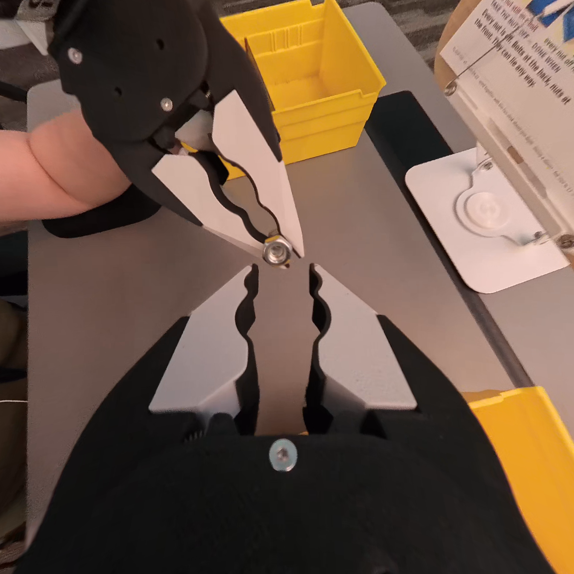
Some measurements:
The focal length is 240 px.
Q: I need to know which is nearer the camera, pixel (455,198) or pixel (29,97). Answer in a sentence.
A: Pixel (455,198) is closer to the camera.
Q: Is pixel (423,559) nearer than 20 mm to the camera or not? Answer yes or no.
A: no
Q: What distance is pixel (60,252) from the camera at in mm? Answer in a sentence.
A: Its depth is about 364 mm.
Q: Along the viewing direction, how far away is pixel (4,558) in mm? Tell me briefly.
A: Roughly 398 mm.
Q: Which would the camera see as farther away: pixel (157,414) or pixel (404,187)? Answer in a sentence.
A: I think pixel (404,187).
